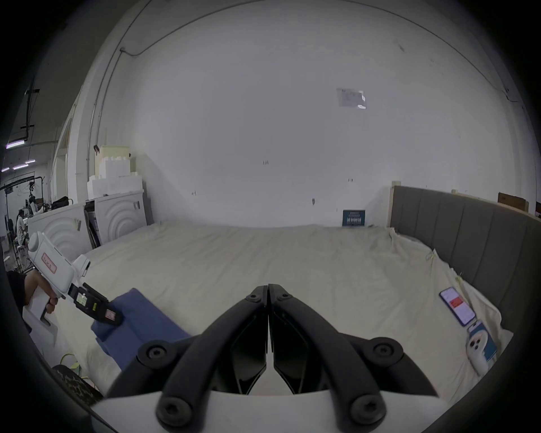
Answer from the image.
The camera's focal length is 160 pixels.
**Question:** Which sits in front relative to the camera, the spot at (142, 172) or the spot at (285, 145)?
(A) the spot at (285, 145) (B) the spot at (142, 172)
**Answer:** A

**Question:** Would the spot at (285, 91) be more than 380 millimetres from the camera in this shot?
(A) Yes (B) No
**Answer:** A

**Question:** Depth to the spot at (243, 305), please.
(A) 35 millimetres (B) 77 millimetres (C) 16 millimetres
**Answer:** B

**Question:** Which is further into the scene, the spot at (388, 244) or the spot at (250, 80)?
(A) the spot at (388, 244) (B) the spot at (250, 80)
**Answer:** B

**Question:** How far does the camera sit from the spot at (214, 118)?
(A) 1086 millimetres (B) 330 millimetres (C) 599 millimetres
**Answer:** A

